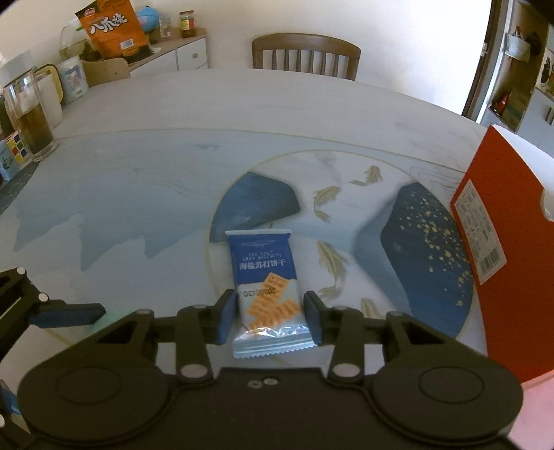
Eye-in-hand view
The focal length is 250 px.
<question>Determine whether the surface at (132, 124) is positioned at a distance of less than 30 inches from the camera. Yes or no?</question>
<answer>yes</answer>
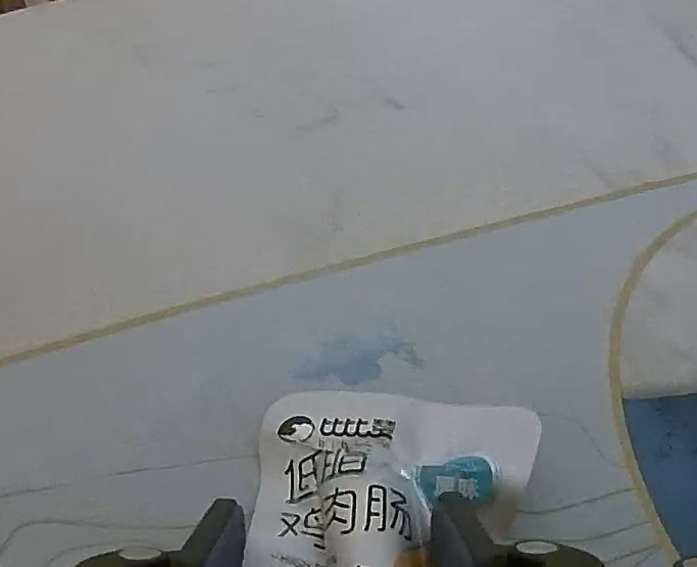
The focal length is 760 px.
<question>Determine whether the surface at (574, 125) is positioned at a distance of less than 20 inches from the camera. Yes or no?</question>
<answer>yes</answer>
